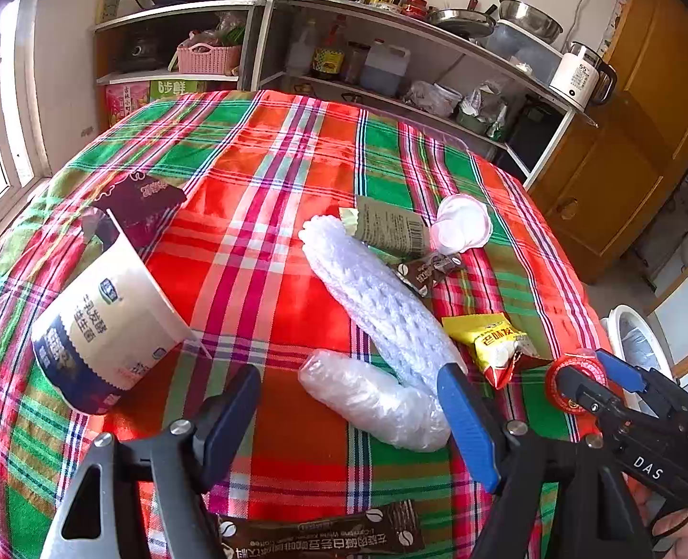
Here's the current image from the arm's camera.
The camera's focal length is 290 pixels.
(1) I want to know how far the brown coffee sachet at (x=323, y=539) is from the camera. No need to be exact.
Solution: Roughly 8 cm from the viewpoint.
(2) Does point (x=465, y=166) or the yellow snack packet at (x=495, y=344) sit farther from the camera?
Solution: Point (x=465, y=166), I'd say.
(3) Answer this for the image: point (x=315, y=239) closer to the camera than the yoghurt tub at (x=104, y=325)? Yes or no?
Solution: no
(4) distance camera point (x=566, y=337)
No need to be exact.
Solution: Somewhere near 19 cm.
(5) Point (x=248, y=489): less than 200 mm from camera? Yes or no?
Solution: yes
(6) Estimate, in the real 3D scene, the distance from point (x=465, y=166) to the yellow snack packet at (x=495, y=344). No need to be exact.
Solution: Just about 28 cm.
